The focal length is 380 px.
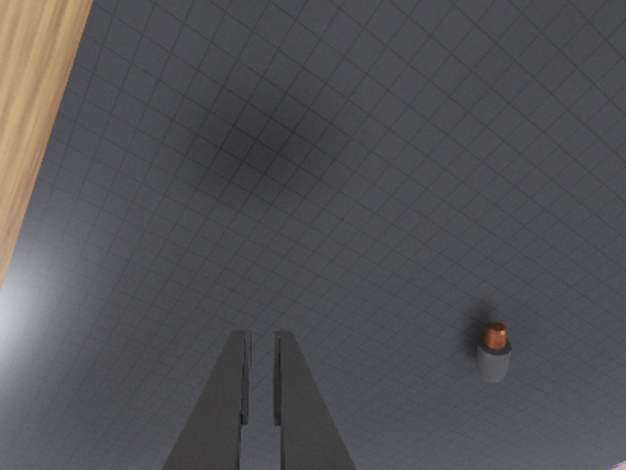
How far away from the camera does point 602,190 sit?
0.610 ft

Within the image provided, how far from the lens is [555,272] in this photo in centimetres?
21.0

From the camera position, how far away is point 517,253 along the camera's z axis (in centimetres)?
20.0

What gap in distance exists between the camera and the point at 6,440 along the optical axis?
0.24 m

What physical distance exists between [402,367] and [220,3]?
21.1cm

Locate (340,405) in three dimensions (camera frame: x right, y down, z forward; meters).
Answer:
(0.016, 0.114, 0.256)

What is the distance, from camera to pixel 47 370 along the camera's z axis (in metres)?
0.21

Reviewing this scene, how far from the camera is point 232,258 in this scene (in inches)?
7.13

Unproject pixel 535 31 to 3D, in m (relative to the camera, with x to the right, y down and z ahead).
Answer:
(0.073, -0.068, 0.146)

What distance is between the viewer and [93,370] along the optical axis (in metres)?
0.21

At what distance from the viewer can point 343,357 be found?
229 millimetres
